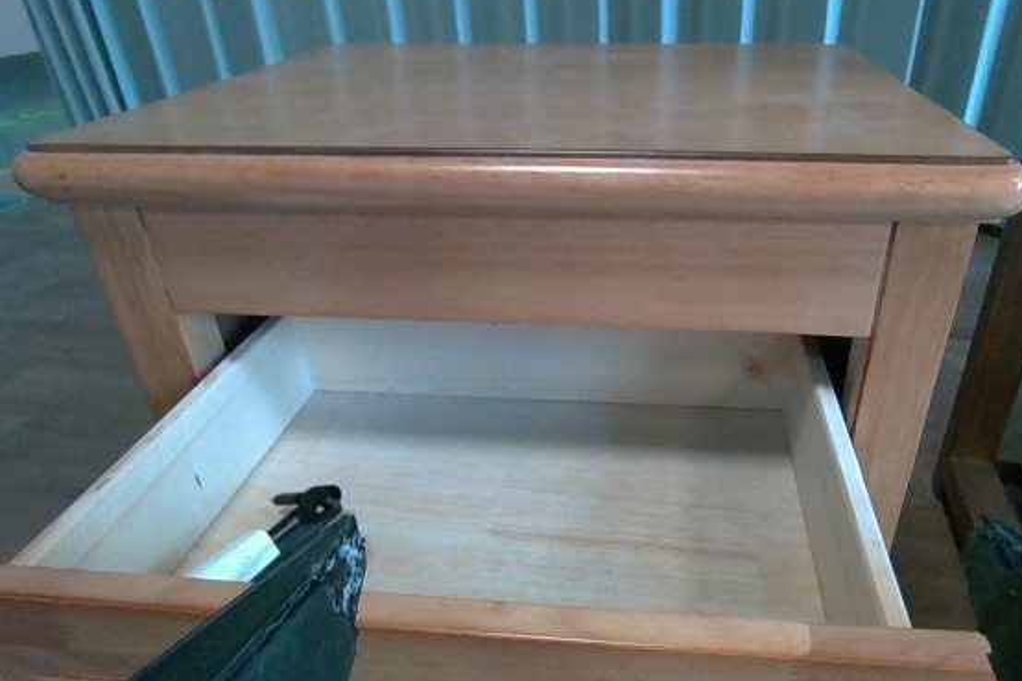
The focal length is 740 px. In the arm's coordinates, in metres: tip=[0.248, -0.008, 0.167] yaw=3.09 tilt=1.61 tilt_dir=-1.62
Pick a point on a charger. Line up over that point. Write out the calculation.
Charger: at (246, 554)
Spot straight below the gripper: below the image
Error right in the image ≈ -0.175 m
Error up in the image ≈ 0.181 m
Image right, in the arm's axes = (cos(yaw), sin(yaw)) = (cos(3.09), sin(3.09)) = (-0.999, 0.052)
Image up, in the arm's axes = (-sin(yaw), cos(yaw)) = (-0.052, -0.999)
Move = error right * image right + error up * image up = -0.175 * (-0.999, 0.052) + 0.181 * (-0.052, -0.999) = (0.165, -0.190) m
Target = tip + move = (0.248, -0.008) + (0.165, -0.190) = (0.413, -0.198) m
Length of the move = sqrt(0.165^2 + (-0.190)^2) = 0.252 m
Lined up before moving (within 0.02 m)? 0.252 >= 0.02, so no
